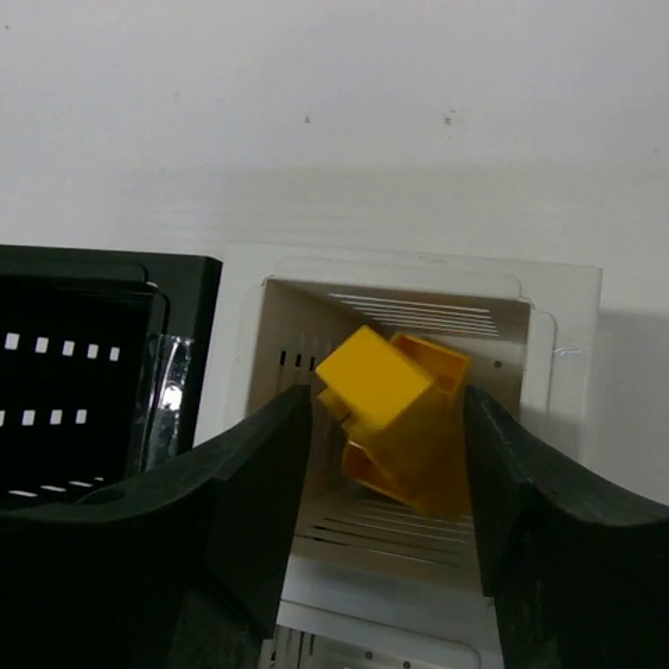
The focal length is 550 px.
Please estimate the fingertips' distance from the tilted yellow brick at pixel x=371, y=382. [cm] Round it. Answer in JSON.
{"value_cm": 1}

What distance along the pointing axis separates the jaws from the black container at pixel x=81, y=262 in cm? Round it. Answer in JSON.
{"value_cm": 5}

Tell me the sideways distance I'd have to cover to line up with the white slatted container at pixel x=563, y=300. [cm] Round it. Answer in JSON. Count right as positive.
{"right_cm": 5}

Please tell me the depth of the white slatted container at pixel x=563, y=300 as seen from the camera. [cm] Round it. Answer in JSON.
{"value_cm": 14}

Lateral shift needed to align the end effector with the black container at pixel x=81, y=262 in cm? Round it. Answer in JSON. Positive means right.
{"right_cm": -10}

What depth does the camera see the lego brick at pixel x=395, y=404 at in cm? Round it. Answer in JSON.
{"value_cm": 14}

